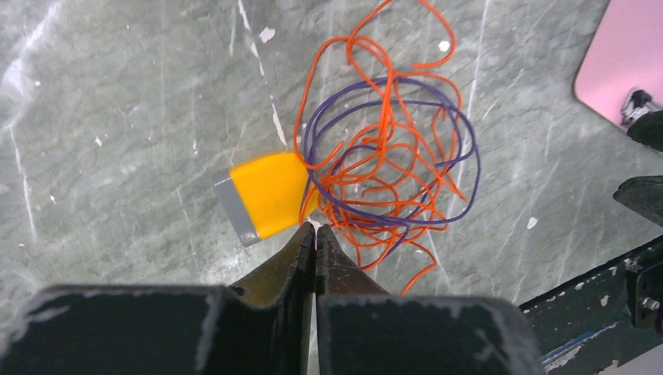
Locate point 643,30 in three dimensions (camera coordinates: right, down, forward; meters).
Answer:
(0.239, -0.121, 0.256)

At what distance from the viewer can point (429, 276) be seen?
25.6 centimetres

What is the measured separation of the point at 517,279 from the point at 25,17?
1.183ft

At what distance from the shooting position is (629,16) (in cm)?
25.0

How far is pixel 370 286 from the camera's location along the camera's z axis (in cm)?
8.0

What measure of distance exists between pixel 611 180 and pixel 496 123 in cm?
13.7

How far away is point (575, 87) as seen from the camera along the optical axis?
247 mm

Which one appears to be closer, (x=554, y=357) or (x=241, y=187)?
(x=241, y=187)

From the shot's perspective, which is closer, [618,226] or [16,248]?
[16,248]

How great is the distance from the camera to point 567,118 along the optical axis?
257mm

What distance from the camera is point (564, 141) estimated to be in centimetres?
26.2

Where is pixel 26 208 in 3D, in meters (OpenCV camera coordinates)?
(-0.157, 0.010, 0.172)

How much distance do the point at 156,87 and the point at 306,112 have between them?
0.08 m

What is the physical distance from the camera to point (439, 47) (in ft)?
0.71

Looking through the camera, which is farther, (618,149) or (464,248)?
(618,149)

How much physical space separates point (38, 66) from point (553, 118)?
1.059 feet

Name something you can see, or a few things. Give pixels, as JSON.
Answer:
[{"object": "wires", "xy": [386, 164]}]

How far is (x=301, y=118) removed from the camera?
0.20m
